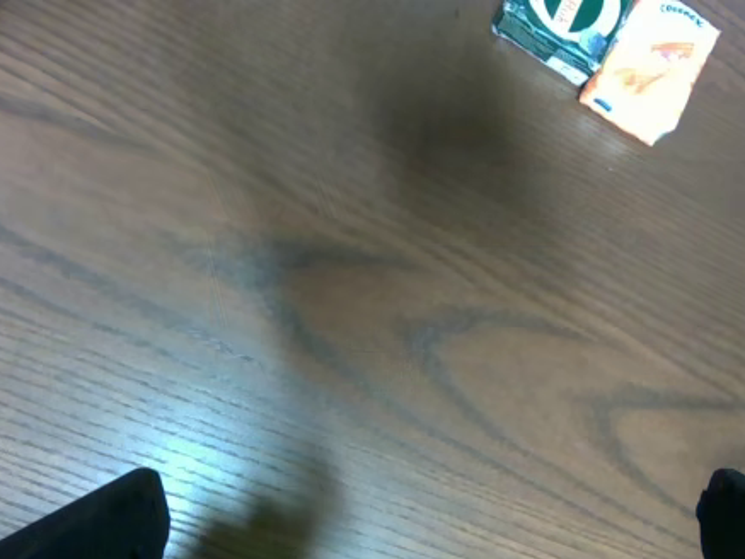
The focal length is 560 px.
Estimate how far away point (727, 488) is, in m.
0.09
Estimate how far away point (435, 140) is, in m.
0.29
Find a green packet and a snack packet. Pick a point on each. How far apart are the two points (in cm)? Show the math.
Green packet: pixel (563, 31), depth ≈ 29.2 cm
Snack packet: pixel (638, 91), depth ≈ 29.7 cm
Gap in the image plane ≈ 5.1 cm
Depth gap = 29.7 - 29.2 = 0.5 cm
Total distance = √(gap in the image plane² + depth gap²) = √(5.1² + 0.5²) = 5.1 cm
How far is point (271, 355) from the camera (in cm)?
26.8
